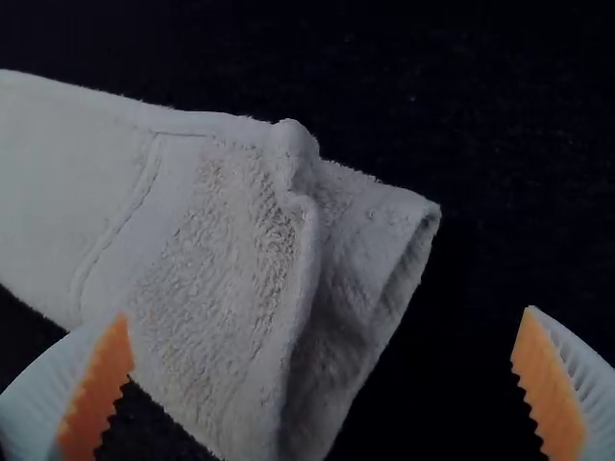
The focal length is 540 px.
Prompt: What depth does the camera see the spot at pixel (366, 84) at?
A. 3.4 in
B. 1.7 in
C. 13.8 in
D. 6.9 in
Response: D

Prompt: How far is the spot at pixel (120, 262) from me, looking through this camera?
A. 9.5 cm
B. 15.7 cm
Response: B

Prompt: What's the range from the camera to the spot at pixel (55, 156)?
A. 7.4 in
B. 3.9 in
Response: A

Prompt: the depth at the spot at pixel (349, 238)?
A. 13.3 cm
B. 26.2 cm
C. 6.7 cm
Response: A

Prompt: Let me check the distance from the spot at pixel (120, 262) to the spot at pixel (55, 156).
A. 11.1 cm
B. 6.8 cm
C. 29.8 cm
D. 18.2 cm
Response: B

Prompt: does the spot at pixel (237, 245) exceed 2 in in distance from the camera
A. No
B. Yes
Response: B

